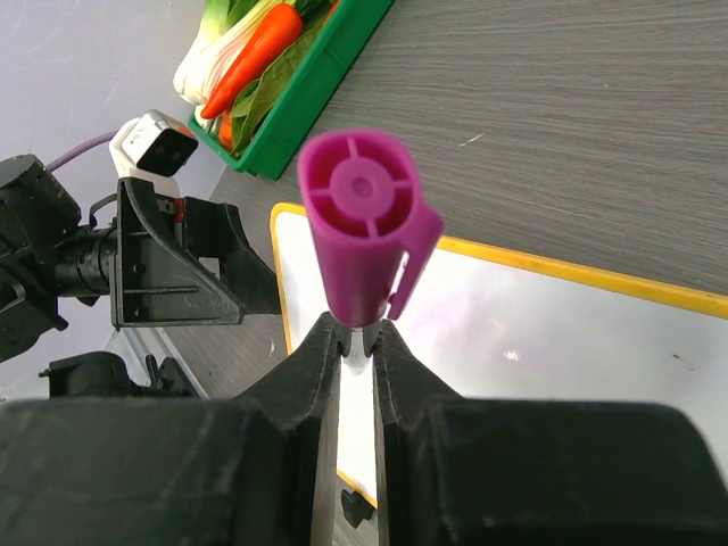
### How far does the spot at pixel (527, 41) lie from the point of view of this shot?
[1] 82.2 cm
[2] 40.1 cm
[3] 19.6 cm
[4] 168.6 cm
[2] 40.1 cm

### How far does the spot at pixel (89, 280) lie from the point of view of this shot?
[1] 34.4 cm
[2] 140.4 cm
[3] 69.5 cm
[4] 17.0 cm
[1] 34.4 cm

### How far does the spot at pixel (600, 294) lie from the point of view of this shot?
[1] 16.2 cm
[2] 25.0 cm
[1] 16.2 cm

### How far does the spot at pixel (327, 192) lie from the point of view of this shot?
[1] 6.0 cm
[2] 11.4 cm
[1] 6.0 cm

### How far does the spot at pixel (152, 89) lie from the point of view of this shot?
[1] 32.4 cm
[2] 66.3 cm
[2] 66.3 cm

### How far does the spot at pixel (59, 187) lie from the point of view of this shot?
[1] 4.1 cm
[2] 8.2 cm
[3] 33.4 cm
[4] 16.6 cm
[3] 33.4 cm

